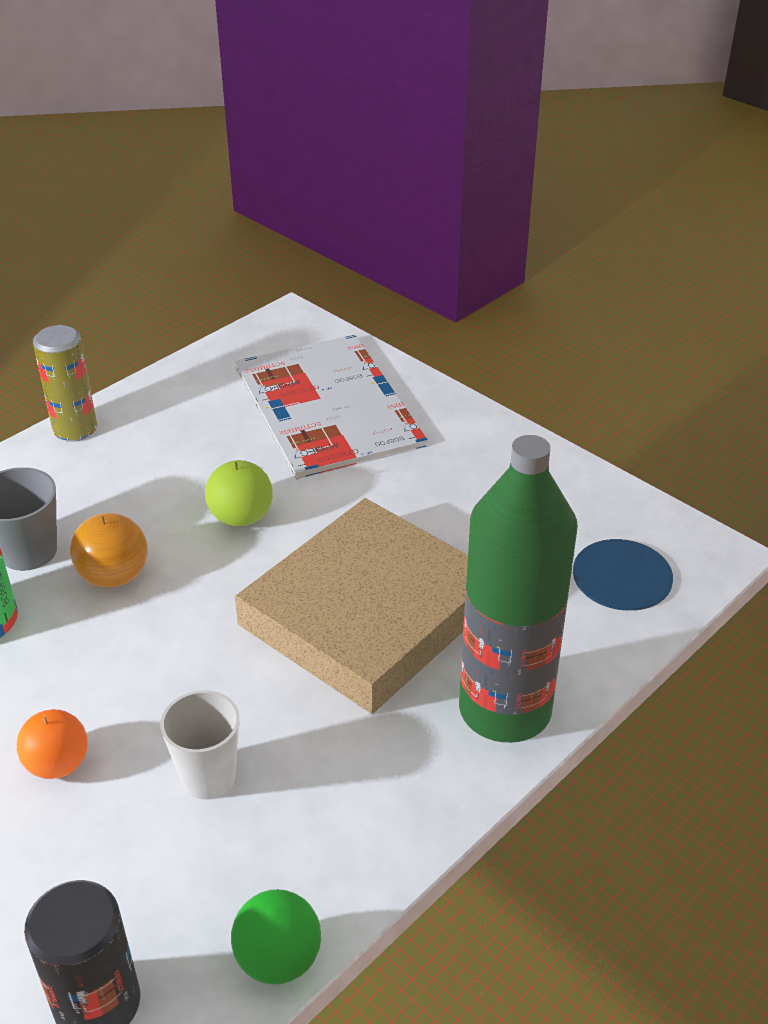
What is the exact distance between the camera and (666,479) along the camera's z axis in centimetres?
244.6

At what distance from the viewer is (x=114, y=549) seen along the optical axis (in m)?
1.244

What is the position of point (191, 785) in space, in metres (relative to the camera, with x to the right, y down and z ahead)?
(-0.167, 0.237, 1.077)

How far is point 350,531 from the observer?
1292 millimetres

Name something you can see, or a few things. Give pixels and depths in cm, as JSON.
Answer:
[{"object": "cup", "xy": [33, 530], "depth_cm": 126.9}, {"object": "bottle", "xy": [516, 598], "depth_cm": 101.5}]

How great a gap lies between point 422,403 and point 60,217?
6.697ft

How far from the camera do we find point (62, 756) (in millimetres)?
1077

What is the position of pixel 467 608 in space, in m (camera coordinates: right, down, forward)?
(0.072, 0.083, 1.070)

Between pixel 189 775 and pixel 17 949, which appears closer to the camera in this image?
pixel 17 949

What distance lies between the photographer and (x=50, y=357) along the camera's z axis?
139.1 centimetres

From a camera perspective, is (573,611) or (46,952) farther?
(573,611)

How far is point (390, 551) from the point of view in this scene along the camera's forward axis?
126.9 cm

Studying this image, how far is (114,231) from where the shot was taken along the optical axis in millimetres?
3196

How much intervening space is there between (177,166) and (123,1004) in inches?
114.64

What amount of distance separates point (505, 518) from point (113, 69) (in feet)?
10.257

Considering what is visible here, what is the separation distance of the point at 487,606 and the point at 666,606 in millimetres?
310

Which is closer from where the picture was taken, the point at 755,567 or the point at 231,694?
the point at 231,694

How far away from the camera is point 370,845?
105.6cm
